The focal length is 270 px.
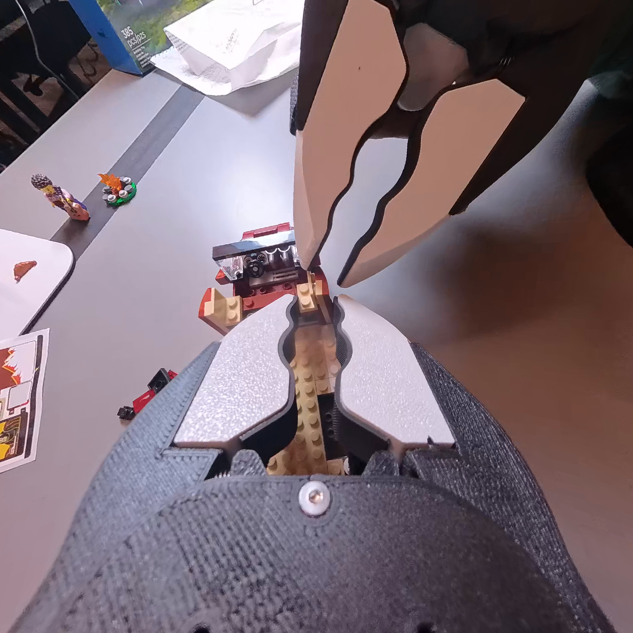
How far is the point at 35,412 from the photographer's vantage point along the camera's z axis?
0.186 meters

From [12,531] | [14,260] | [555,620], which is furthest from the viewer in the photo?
[14,260]

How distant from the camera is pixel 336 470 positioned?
0.427ft

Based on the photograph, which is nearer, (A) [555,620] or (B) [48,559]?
(A) [555,620]

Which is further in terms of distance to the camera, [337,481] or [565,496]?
[565,496]

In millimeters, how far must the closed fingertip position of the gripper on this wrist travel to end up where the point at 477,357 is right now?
105

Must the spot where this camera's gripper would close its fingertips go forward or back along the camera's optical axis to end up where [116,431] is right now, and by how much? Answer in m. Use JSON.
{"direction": "forward", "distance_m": 0.029}

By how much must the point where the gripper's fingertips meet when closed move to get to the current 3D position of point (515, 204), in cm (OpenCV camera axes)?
(15.0, -7.6, 5.6)

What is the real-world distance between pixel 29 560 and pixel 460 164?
296mm

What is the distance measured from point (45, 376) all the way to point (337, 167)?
0.251m

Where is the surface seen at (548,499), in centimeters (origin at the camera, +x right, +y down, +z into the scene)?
(11.4, 9.0, 13.1)

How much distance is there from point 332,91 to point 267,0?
0.392 metres

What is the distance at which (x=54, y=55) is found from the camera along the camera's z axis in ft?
4.544

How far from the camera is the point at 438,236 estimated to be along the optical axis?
199mm

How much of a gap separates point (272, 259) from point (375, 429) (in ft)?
0.363

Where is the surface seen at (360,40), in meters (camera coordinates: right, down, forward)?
(0.015, -0.091, 0.087)

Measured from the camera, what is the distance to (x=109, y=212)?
0.856ft

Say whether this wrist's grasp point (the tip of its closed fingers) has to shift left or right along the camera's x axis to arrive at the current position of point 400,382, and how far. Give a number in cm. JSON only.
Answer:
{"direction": "right", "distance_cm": 2.6}

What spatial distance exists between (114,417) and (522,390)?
25.4 centimetres

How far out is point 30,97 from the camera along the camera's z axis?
4.902 feet

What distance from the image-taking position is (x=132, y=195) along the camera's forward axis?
0.867 feet

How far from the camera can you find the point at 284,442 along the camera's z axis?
7.6 cm

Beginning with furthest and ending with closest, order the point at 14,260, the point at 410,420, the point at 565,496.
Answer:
the point at 14,260 → the point at 565,496 → the point at 410,420

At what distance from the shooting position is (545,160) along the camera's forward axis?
0.696 feet

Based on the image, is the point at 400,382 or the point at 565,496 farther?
the point at 565,496

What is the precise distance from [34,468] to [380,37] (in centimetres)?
29.0

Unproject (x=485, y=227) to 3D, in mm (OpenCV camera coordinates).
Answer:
(125, -66, 196)
